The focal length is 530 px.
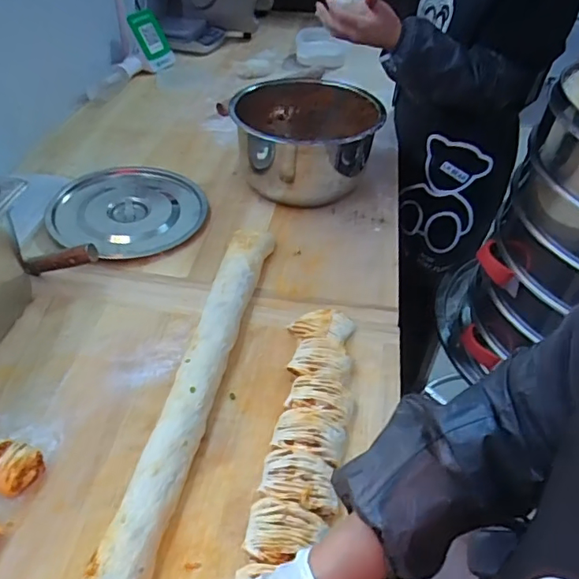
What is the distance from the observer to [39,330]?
0.777 metres

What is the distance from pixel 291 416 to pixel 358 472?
261mm

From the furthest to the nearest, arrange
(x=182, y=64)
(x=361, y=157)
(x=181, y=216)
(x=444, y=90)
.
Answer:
(x=182, y=64)
(x=361, y=157)
(x=181, y=216)
(x=444, y=90)

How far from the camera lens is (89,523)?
1.852 feet

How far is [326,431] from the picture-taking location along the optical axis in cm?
62.5

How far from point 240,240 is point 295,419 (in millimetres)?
369

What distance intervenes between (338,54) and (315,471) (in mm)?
1526

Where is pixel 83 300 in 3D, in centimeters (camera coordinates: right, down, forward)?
(-32.9, 1.7, 82.6)

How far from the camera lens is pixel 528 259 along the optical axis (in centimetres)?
92.4

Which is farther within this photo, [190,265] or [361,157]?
[361,157]

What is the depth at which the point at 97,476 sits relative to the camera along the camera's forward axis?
605 millimetres

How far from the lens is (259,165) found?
1.129 metres

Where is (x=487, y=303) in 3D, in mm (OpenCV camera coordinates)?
(390, 27, 1059)

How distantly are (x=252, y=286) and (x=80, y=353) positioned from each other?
0.894 ft

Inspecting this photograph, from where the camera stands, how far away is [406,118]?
4.024 ft

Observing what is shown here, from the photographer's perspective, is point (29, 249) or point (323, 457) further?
point (29, 249)

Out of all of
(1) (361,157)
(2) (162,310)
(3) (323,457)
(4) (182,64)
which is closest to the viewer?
(3) (323,457)

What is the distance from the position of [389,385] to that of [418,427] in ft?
1.033

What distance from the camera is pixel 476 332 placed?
3.560 feet

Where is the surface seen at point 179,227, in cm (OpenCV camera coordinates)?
(-21.3, -12.0, 100.8)

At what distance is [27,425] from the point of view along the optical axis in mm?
648

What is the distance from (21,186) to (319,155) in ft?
1.640

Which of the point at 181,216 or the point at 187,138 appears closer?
the point at 181,216
